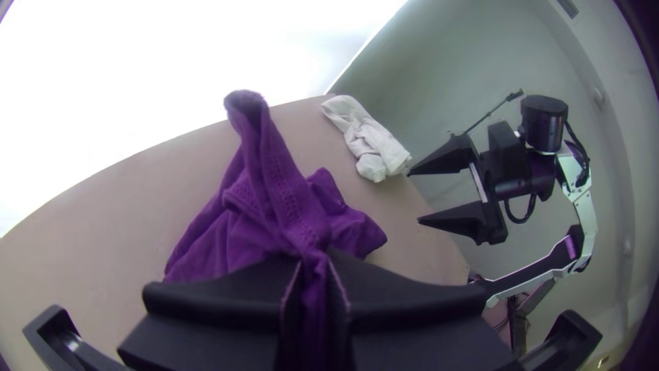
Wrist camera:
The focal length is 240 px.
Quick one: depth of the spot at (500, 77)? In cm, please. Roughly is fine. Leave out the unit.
112
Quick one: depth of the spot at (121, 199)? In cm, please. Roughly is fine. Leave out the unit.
25
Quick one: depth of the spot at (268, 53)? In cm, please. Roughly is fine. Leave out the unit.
58
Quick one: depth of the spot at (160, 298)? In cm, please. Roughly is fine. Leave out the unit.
4
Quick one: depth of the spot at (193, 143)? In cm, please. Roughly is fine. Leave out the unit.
36
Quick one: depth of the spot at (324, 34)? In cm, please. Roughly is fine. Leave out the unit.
64
